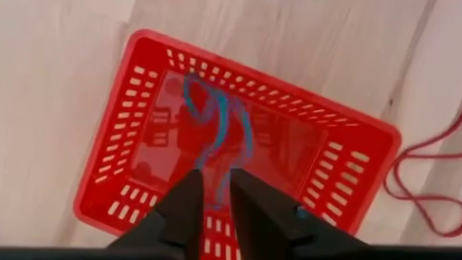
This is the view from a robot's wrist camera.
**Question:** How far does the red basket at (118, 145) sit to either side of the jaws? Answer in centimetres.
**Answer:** 5.4 left

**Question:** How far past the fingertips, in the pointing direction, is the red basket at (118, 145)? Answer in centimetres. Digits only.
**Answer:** 8.3

